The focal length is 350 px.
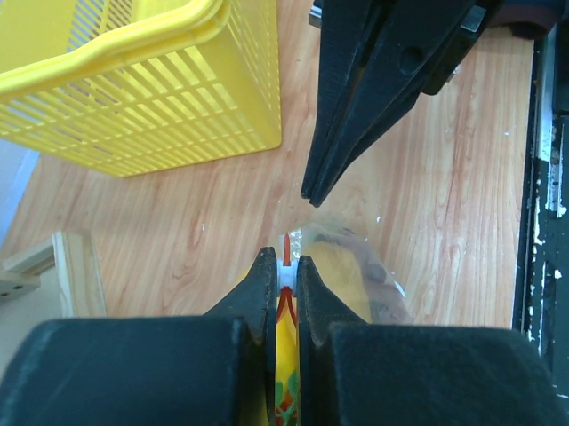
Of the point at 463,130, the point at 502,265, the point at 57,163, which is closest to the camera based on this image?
the point at 502,265

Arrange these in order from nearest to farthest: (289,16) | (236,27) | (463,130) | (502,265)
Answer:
1. (236,27)
2. (502,265)
3. (463,130)
4. (289,16)

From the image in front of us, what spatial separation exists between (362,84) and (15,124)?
35.0 cm

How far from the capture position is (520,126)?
36.9 centimetres

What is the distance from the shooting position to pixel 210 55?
0.852ft

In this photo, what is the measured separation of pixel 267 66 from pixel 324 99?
0.274 meters

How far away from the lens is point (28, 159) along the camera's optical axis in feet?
1.900

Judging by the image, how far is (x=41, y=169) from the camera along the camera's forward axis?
0.569 metres

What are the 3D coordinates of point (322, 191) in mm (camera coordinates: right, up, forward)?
(15, 12, 167)

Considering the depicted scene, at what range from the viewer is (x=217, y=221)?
0.444 meters

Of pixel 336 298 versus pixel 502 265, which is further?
pixel 502 265

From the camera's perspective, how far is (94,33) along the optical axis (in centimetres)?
50.9

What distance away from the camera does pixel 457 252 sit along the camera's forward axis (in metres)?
0.352

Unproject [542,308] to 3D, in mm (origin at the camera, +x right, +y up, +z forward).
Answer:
(234, -86, 317)

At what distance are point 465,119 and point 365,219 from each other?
6.30 inches

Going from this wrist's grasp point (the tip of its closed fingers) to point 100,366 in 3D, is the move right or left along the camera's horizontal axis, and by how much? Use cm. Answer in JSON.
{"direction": "left", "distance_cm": 1.7}

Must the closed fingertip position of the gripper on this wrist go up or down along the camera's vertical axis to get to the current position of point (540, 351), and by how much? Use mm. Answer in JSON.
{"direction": "down", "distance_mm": 104}

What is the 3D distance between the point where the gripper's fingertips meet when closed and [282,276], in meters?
0.035

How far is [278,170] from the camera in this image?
1.440 ft

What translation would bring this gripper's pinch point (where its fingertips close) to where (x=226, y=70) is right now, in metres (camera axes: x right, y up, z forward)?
(-0.051, 0.138, 0.133)

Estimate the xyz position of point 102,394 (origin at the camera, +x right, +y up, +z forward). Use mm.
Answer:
(-17, -16, 30)

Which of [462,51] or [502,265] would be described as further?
[502,265]

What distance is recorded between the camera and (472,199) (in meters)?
0.362

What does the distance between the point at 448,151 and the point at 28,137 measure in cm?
44.7

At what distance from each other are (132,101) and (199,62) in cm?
8.4

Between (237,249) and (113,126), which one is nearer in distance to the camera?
(113,126)

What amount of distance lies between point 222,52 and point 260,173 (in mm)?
197
